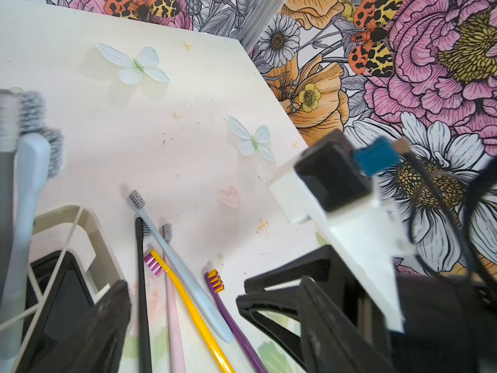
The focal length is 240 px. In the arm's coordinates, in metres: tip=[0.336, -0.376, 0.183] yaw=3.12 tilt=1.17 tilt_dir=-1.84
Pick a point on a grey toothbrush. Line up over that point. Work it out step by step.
Grey toothbrush: at (202, 302)
Where the gripper would land: (117, 324)
Offset right in the image: about 0.086 m
Offset up in the image: about 0.021 m
Image right, in the arm's axes = (cos(yaw), sin(yaw)) = (cos(3.12), sin(3.12)) = (-1.000, 0.022)
Image up, in the arm's axes = (-sin(yaw), cos(yaw)) = (-0.022, -1.000)
Move = offset right * image right + offset up * image up = 0.086 * (-1.000, 0.022) + 0.021 * (-0.022, -1.000) = (-0.086, -0.019) m
Goal = tip + move = (0.336, -0.376) + (-0.086, -0.019) = (0.250, -0.395) m
Length of the move = sqrt((-0.086)^2 + (-0.019)^2) = 0.088 m
Lined up before moving (within 0.02 m)? 0.088 >= 0.02, so no
